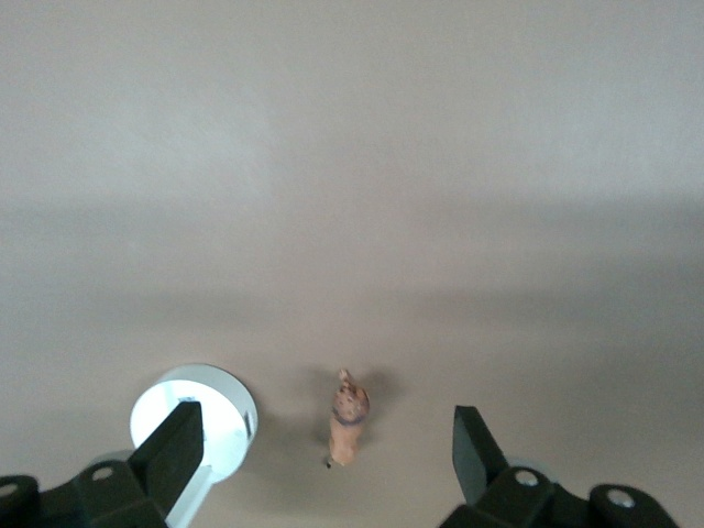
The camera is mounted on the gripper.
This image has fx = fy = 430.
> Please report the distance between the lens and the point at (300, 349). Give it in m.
0.429
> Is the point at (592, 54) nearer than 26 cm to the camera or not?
No
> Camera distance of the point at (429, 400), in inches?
17.0
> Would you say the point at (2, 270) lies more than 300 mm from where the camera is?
Yes
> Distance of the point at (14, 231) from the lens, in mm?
421
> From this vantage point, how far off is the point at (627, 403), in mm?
421
